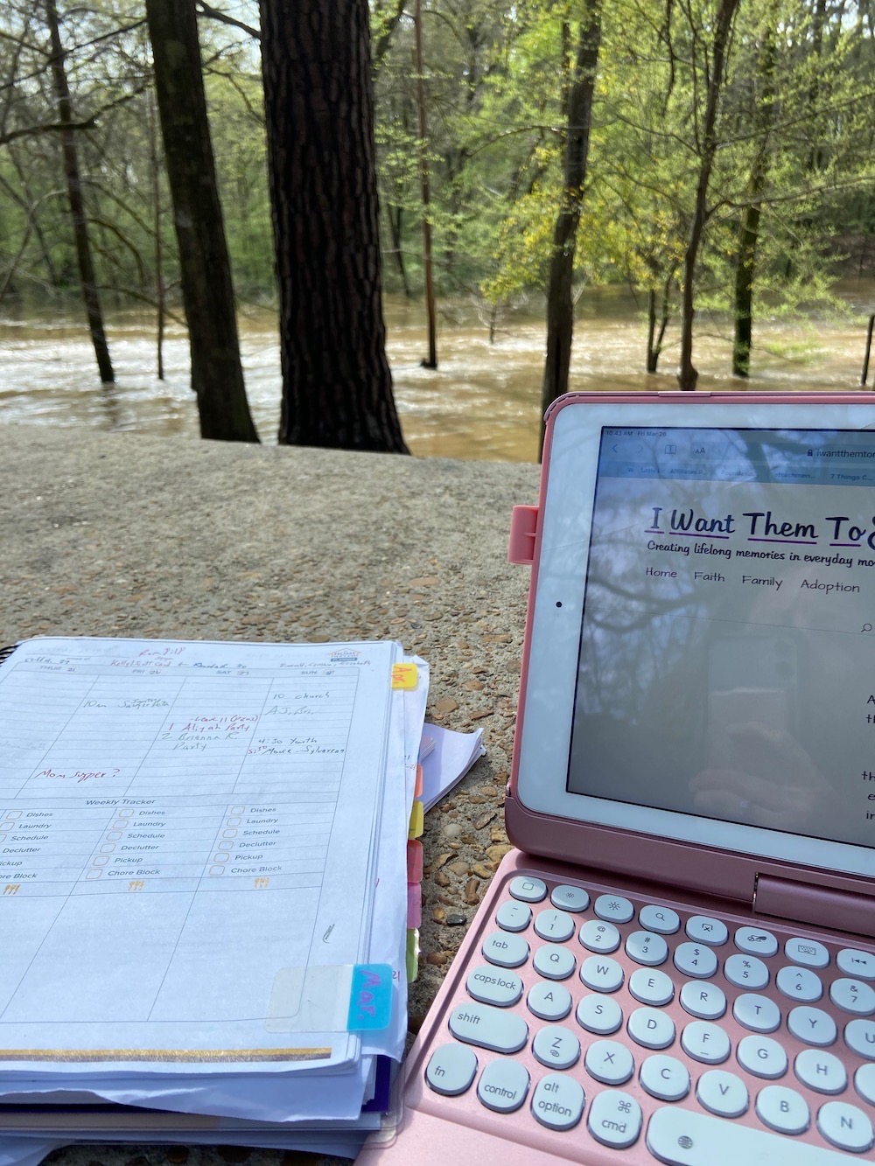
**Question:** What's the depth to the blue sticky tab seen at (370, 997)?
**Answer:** 33 centimeters or so.

